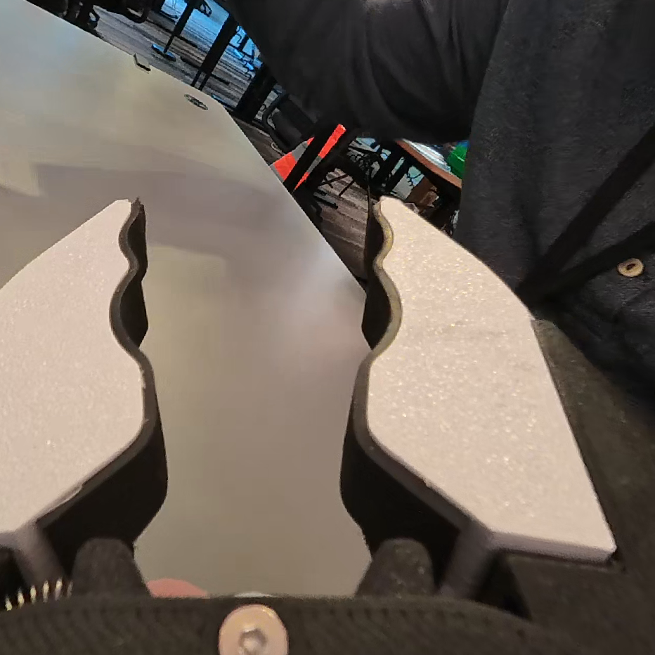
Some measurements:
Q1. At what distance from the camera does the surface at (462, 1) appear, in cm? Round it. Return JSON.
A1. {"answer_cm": 43}

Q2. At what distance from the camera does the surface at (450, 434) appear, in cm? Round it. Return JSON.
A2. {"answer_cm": 8}

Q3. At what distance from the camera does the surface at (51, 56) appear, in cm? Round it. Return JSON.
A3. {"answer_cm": 48}

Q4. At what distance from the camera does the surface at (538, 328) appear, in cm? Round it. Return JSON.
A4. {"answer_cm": 9}

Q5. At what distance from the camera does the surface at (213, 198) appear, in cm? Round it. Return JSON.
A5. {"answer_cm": 46}

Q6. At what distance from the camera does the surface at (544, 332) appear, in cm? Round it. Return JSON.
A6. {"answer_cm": 9}

